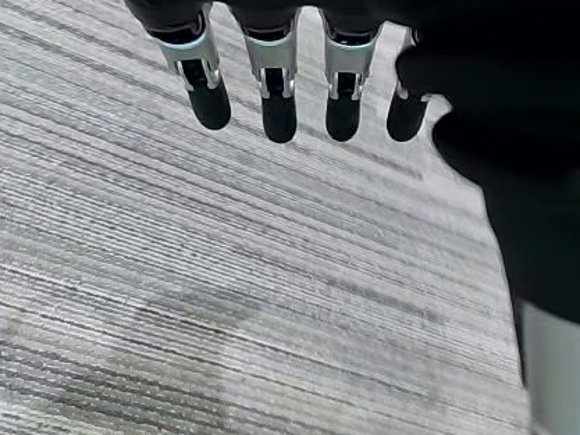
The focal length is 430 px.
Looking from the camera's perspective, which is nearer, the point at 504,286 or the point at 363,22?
the point at 363,22

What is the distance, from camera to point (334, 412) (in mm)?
349

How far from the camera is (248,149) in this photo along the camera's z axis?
437 mm

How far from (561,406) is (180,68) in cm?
13.2

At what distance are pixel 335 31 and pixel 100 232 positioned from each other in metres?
0.28

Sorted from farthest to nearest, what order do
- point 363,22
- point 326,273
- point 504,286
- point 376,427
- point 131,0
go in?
point 504,286 → point 326,273 → point 376,427 → point 363,22 → point 131,0

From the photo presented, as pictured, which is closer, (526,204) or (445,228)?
(526,204)

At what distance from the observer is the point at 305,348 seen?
0.36 metres

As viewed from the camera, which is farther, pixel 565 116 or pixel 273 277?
pixel 273 277

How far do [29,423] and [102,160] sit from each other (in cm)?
20.4

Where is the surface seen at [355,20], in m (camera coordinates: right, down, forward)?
(0.019, -0.056, 0.124)

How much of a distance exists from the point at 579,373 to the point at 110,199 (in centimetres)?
36.1

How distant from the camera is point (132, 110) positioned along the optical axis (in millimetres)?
412

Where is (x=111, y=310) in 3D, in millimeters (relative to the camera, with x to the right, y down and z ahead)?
(-132, 69, 328)

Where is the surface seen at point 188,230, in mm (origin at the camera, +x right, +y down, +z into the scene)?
(-87, 11, 378)

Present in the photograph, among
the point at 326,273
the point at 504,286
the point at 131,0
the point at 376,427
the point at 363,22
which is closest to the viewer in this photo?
the point at 131,0

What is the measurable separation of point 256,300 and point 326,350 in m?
0.07

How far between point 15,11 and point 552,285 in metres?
0.50

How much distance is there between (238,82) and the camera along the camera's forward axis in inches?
18.51

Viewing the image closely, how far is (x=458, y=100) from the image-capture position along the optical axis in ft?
0.20

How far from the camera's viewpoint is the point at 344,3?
8.8cm

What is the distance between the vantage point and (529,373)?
0.07 m

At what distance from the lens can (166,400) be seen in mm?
313
